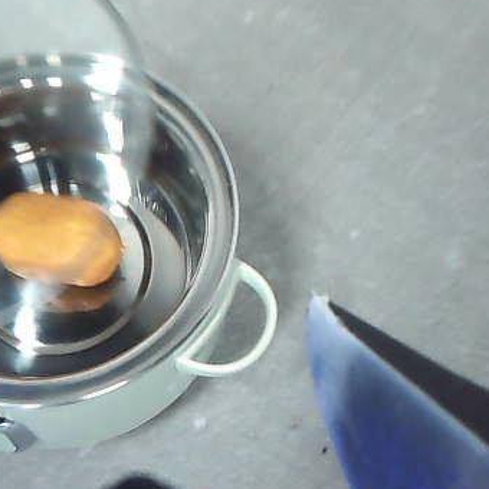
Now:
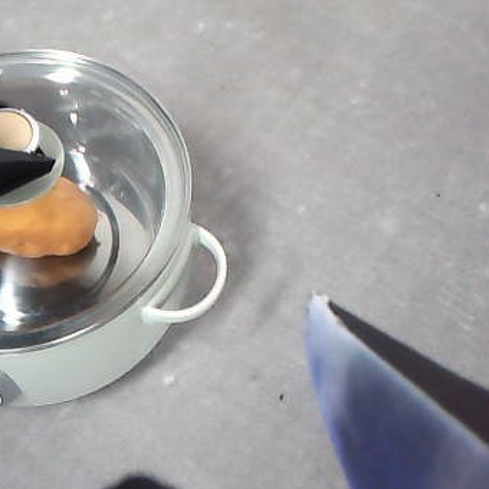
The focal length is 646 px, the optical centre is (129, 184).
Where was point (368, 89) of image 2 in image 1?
[436, 98]
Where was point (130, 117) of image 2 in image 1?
[170, 130]
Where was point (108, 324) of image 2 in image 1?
[138, 380]
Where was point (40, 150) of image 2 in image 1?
moved
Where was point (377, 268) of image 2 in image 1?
[438, 306]
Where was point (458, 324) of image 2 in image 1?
out of view
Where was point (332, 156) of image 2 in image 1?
[392, 173]
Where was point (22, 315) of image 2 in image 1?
[40, 345]
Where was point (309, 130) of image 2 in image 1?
[367, 142]
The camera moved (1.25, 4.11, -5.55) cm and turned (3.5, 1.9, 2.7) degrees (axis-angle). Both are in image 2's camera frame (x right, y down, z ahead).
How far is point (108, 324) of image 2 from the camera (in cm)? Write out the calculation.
Match in image 1: (138, 380)
Lens distortion: small
With the camera's turn undone = (138, 380) rotated by (-3.5, -1.9, -2.7) degrees = (127, 424)
Shift in y = 424 - 324 = 100 px
Pixels from centre = 424 - 184 = 240 px
Depth = (focal length * move down - pixels from centre * move ahead) / shift = (646 * 4.11 - 240 * (-5.55)) / 100 = (2655.06 - (-1332)) / 100 = 3987.06 / 100 = 39.9 cm
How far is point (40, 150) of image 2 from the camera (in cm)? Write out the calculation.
Match in image 1: it moved, so can't triangulate
Depth: about 39.9 cm
